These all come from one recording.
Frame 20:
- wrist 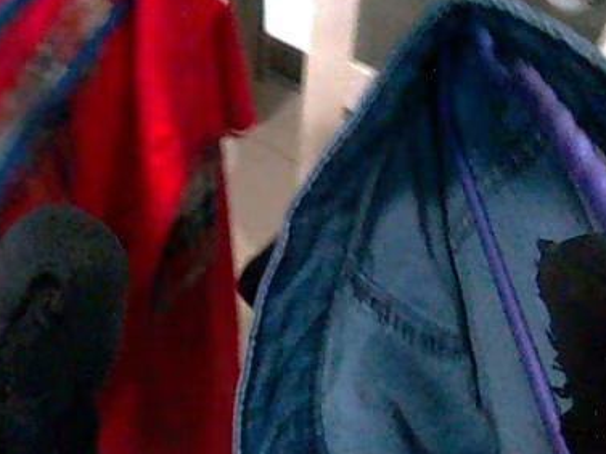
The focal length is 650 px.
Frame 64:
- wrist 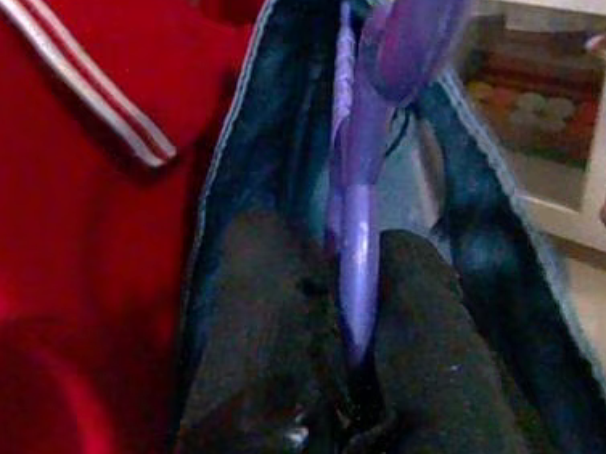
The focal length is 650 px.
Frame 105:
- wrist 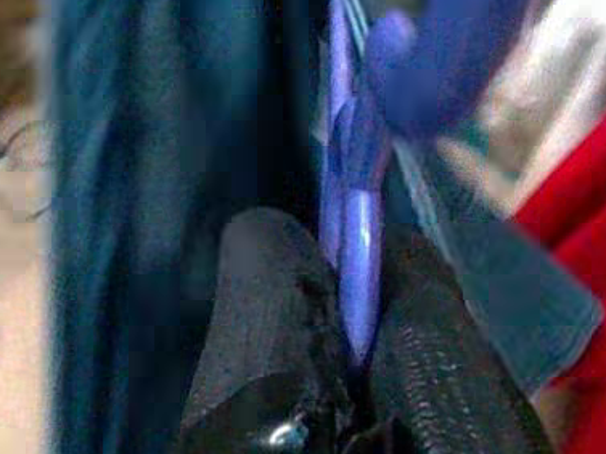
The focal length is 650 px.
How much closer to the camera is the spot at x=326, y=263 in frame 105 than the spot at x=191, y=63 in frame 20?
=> 263 mm
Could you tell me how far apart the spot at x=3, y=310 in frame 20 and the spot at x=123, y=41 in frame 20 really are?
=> 268 mm
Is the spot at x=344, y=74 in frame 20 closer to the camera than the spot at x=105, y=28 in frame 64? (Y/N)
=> N
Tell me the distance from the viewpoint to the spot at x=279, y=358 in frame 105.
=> 63 mm
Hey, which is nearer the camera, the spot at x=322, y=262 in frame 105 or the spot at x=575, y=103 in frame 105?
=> the spot at x=322, y=262 in frame 105
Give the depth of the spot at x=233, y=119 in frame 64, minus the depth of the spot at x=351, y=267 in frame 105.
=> 100 mm
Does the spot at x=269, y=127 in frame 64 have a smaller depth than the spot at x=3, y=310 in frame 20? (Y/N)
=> N
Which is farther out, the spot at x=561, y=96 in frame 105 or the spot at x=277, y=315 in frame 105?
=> the spot at x=561, y=96 in frame 105
